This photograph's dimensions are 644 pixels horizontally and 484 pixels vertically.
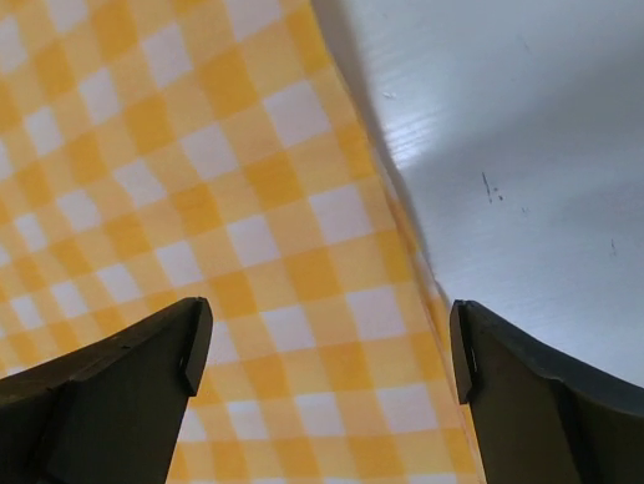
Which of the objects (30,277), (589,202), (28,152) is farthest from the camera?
(30,277)

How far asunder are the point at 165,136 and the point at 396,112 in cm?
12.1

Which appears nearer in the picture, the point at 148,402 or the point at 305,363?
the point at 148,402

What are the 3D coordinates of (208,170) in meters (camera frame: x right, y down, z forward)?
(-0.056, -0.036, 0.249)

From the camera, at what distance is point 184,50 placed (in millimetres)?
234

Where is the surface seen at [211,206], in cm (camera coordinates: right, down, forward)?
(-5.7, -1.8, 25.6)

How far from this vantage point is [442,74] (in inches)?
7.66

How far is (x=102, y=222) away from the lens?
290 millimetres

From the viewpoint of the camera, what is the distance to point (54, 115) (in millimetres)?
281

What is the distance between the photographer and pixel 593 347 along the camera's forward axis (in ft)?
0.662

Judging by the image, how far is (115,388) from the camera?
0.097m

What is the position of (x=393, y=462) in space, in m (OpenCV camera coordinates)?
(0.037, 0.116, 0.253)

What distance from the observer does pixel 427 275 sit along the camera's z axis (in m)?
0.220

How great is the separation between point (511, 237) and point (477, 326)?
0.294 ft

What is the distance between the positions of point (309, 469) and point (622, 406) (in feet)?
0.794

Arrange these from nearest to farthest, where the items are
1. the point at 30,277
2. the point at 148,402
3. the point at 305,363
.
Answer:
1. the point at 148,402
2. the point at 305,363
3. the point at 30,277

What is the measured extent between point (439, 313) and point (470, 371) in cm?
9.2

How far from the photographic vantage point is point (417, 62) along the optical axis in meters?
0.197

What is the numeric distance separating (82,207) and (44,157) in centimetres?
3.7

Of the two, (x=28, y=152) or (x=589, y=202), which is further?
(x=28, y=152)

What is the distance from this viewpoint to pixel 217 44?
8.87 inches

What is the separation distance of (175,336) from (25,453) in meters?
0.059

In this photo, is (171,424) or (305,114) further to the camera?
(305,114)
